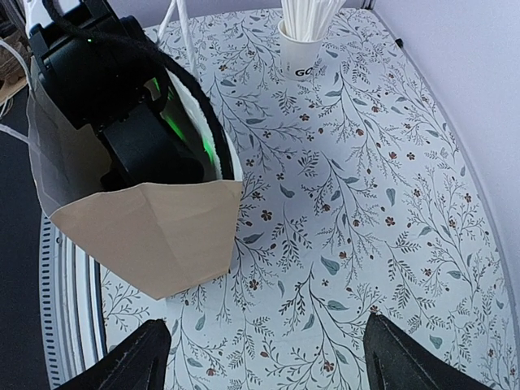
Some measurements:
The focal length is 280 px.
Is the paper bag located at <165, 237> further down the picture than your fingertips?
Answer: No.
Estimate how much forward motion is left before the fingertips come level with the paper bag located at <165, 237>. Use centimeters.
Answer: 10.6cm forward.
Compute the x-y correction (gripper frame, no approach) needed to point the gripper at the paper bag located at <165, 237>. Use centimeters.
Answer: Go 7.4cm to the left and 2.9cm down.
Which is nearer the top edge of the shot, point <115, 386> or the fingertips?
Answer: The fingertips are closer to the top edge than point <115, 386>.
